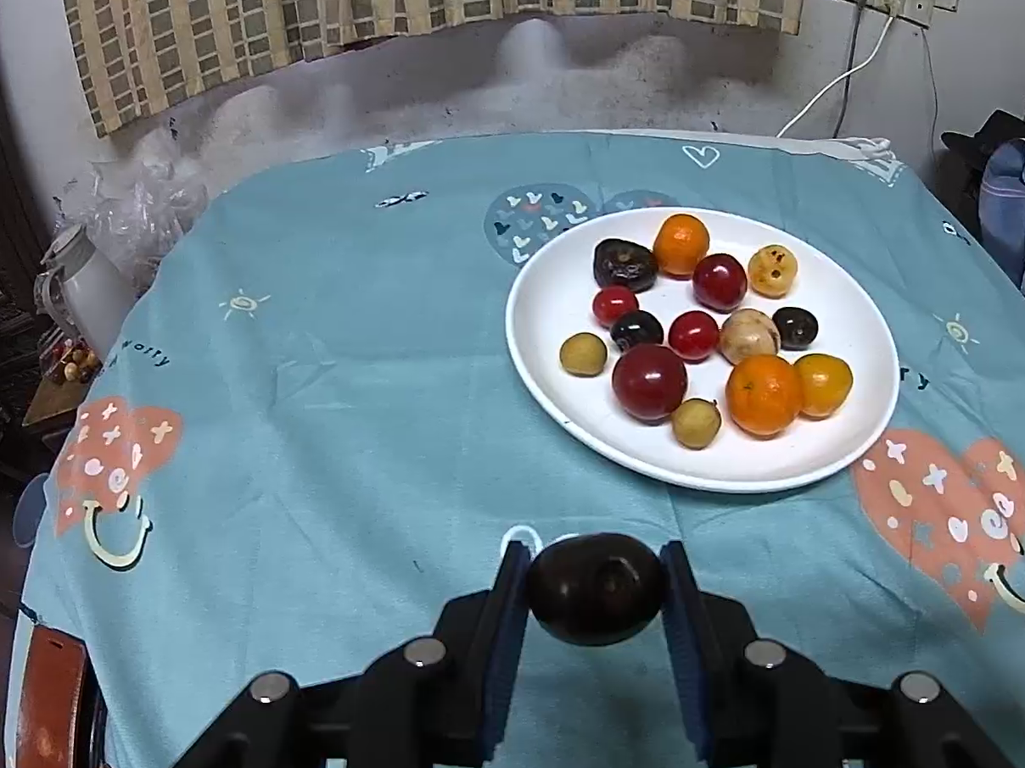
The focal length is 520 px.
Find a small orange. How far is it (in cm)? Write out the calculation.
Position in the image: (764, 394)
Edges: (763, 354), (763, 436)
Size in pixels = 436 - 354 = 82 px
Real size ≈ 4.5 cm
Distance from the camera = focal length · real size / size in pixels = 520 · 4.5 / 82 = 28.5 cm
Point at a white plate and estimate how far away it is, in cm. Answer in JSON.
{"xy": [551, 295], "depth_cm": 34.7}
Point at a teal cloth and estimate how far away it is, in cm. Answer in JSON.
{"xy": [349, 475], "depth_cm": 27.5}
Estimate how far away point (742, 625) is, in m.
0.089
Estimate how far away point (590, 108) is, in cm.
93.4
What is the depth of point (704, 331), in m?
0.313
